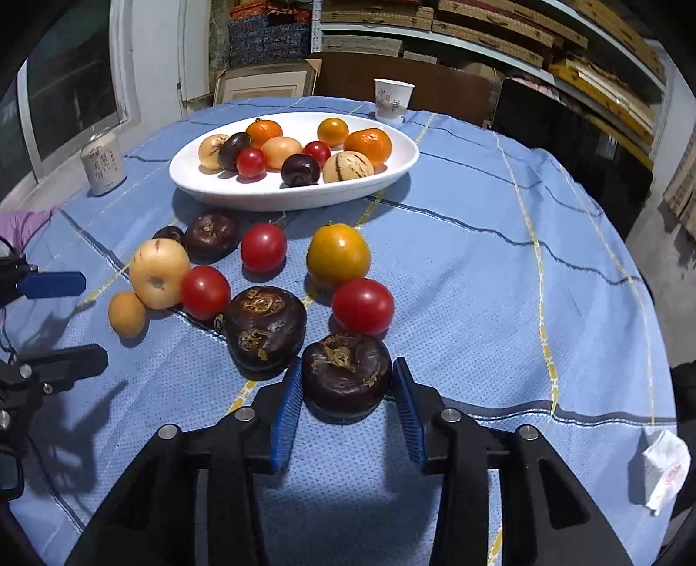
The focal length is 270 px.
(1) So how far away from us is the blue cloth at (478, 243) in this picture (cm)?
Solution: roughly 20.2 centimetres
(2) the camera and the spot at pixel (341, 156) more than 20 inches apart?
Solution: no
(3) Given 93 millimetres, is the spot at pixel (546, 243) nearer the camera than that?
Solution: no
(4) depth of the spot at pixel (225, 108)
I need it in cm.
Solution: roughly 48.3 centimetres
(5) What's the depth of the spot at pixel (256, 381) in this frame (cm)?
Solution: roughly 12.2 centimetres
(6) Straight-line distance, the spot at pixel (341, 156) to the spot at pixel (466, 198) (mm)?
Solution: roughly 146 millimetres
